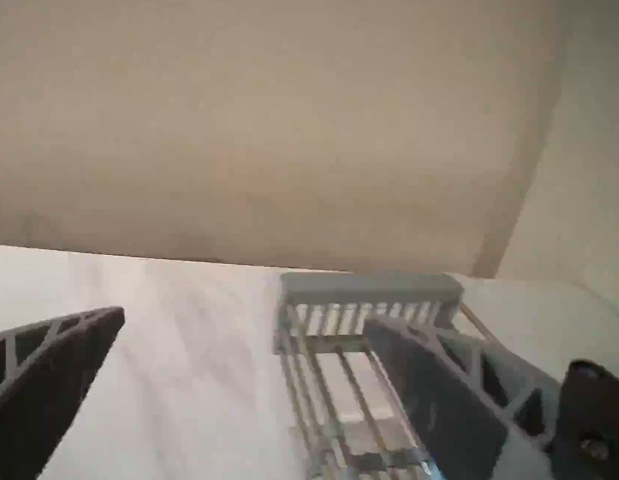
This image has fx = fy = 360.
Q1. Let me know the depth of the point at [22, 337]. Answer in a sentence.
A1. The camera sees the point at [22, 337] at a depth of 7.0cm.

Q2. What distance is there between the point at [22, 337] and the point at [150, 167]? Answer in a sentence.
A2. The 3D distance between the point at [22, 337] and the point at [150, 167] comes to 96.5cm.

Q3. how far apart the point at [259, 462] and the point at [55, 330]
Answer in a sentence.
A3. The point at [259, 462] and the point at [55, 330] sit about 44.0cm from each other.

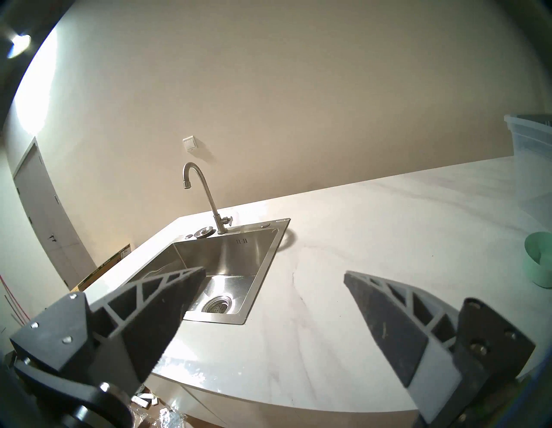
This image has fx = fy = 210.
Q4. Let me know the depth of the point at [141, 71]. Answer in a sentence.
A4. The camera sees the point at [141, 71] at a depth of 112.1cm.

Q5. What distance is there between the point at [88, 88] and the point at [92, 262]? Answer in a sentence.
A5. The 3D distance between the point at [88, 88] and the point at [92, 262] comes to 184.8cm.

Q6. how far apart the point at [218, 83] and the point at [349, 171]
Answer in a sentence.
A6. The point at [218, 83] and the point at [349, 171] sit about 86.9cm from each other.

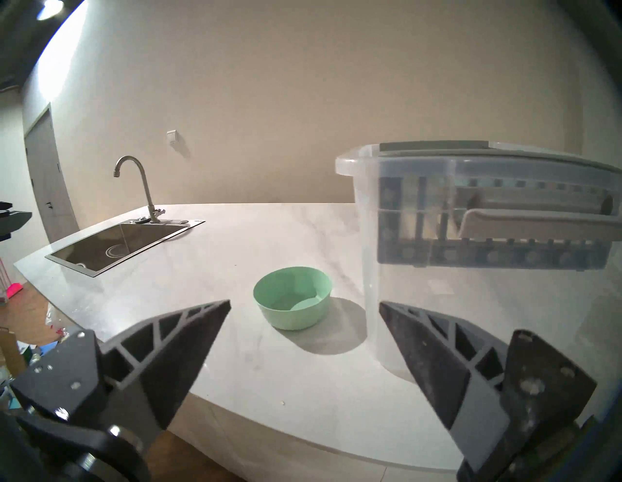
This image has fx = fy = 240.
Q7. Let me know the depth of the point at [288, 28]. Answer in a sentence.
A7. The camera sees the point at [288, 28] at a depth of 98.3cm.

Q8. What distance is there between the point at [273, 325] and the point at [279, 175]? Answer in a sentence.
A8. The 3D distance between the point at [273, 325] and the point at [279, 175] comes to 108.1cm.

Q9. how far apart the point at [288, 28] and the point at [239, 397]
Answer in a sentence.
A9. The point at [288, 28] and the point at [239, 397] sit about 138.6cm from each other.

